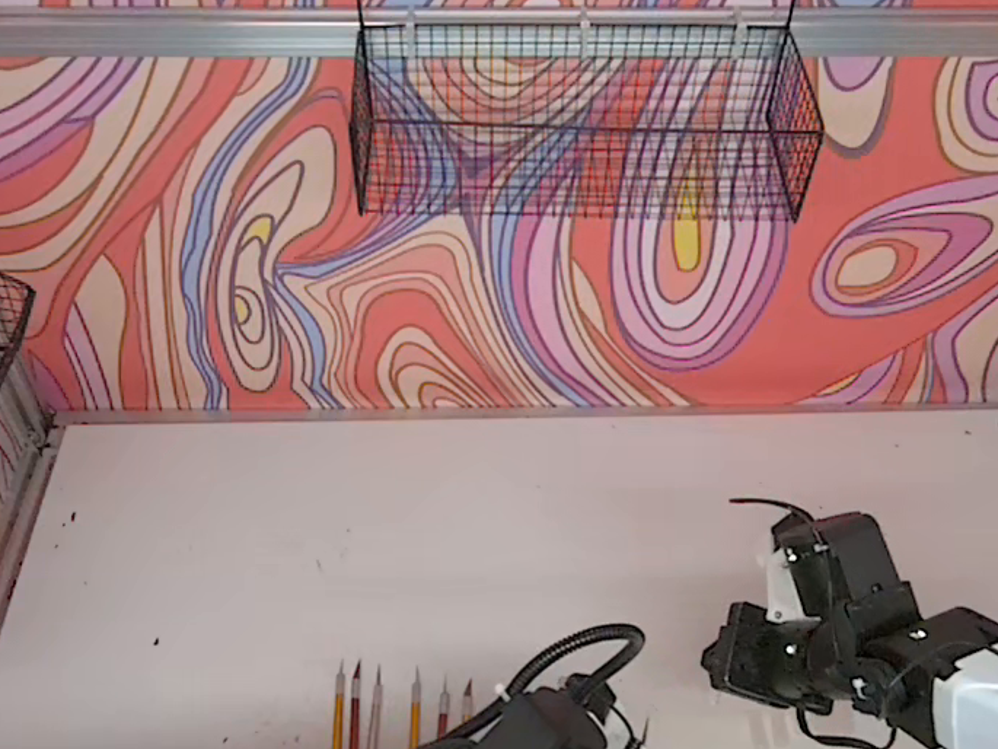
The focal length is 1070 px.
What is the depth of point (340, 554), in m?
1.101
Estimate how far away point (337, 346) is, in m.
1.192
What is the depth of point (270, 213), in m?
1.077
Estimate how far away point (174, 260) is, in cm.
111.1
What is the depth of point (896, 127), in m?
1.011
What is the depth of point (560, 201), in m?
1.077
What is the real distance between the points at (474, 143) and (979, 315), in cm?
59.4
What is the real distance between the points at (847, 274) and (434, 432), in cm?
48.8
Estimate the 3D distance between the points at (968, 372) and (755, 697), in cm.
64.2
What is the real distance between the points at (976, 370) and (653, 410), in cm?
37.4
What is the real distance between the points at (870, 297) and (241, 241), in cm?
67.4
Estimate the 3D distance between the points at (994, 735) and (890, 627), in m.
0.119
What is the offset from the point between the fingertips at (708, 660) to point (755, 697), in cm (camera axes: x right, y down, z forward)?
1.6, 1.4, -9.8
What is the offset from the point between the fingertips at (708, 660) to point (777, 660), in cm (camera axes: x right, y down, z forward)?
2.5, -1.7, -12.6
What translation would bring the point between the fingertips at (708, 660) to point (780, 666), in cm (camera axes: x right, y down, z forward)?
2.6, -1.3, -12.8
